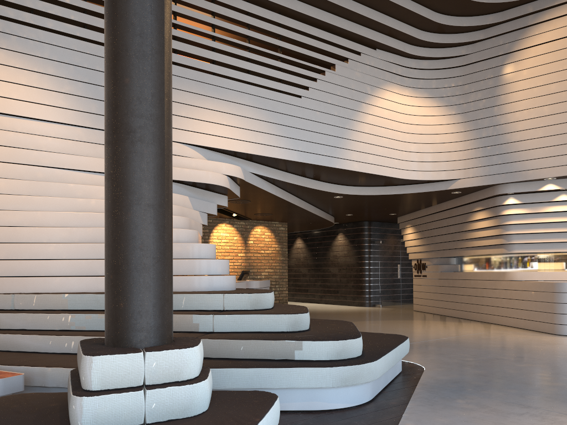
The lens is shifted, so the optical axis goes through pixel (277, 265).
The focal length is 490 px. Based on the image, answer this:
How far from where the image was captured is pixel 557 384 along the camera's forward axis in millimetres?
4705

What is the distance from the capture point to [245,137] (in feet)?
23.8

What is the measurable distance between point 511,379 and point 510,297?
17.0ft

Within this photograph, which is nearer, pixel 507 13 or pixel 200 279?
pixel 200 279

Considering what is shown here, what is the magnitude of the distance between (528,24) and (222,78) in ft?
18.4

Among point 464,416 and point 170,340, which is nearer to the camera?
point 170,340

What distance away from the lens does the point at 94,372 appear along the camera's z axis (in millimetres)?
2354

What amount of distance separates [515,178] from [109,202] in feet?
26.5

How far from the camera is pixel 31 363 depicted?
158 inches

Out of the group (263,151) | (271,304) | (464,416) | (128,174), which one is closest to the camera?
(128,174)

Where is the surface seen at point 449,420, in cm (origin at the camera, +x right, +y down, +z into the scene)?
(126, 115, 360)

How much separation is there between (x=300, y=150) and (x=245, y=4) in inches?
91.0

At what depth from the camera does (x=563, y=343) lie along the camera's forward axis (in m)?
7.38

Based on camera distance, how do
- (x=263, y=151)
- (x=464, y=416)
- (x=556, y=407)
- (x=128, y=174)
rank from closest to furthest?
(x=128, y=174), (x=464, y=416), (x=556, y=407), (x=263, y=151)

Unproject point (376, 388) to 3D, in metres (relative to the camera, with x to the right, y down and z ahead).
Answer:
(0.88, 1.10, 4.33)

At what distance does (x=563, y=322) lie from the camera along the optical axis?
8239 mm

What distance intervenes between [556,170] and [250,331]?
6698 mm

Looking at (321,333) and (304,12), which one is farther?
(304,12)

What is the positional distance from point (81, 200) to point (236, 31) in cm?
356

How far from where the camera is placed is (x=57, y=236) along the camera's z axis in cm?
532

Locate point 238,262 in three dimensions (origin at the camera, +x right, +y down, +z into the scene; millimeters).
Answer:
(-1038, -87, 13020)

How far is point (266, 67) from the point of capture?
25.1ft

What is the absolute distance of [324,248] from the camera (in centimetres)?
1676
